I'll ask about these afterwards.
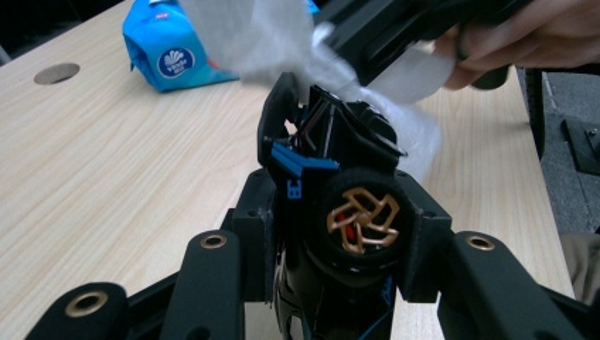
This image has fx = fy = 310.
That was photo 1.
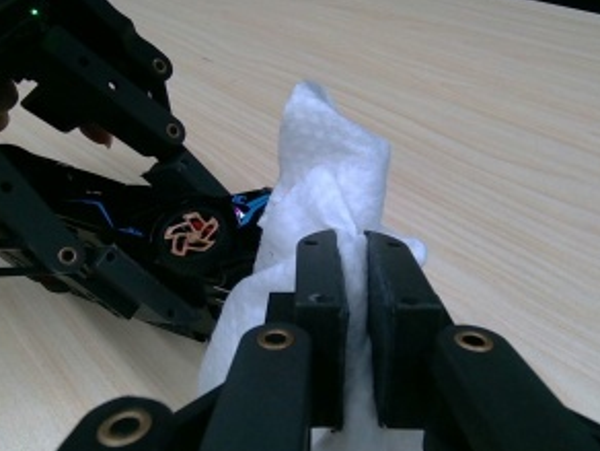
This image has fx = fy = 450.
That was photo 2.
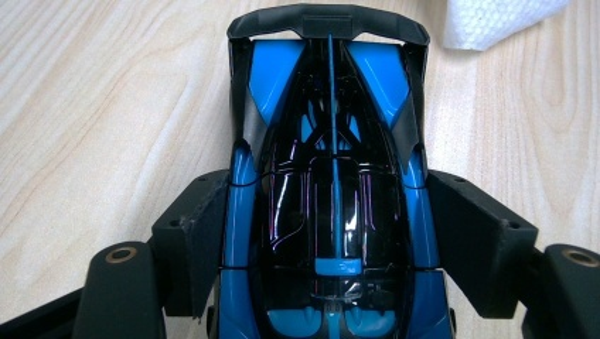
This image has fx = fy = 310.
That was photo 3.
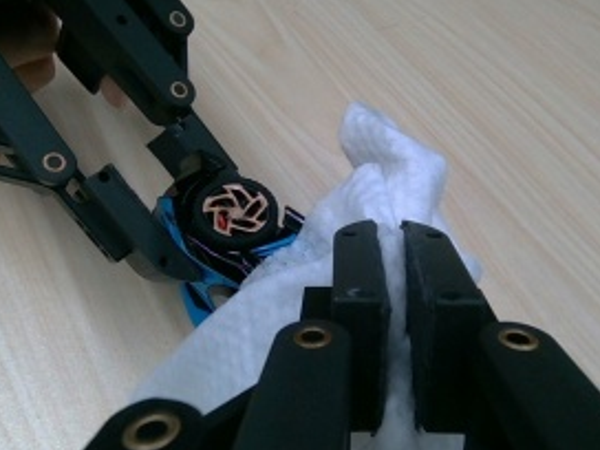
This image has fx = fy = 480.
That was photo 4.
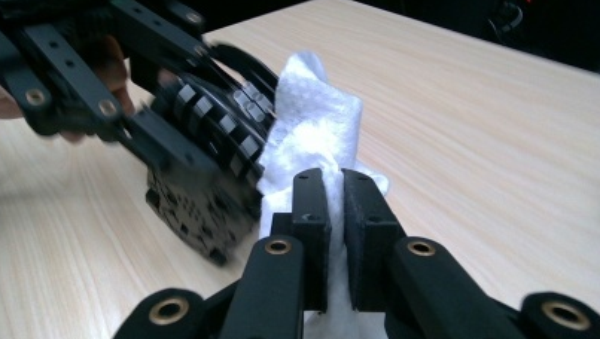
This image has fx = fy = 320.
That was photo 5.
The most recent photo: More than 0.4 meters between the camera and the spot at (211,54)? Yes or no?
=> No.
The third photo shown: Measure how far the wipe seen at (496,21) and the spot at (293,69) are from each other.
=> Around 0.106 meters.
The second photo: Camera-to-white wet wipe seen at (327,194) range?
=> Around 0.119 meters.
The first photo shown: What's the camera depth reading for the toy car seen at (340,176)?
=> Around 0.077 meters.
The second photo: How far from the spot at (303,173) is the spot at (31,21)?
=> Around 0.086 meters.
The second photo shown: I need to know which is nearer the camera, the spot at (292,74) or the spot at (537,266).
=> The spot at (537,266).
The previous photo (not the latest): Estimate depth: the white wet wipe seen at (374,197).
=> Around 0.096 meters.
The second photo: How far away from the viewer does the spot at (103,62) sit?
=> Around 0.142 meters.
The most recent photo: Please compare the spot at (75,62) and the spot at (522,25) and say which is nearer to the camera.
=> The spot at (75,62).
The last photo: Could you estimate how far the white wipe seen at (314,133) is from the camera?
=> Around 0.119 meters.
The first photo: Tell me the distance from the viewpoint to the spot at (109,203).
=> Around 0.235 meters.
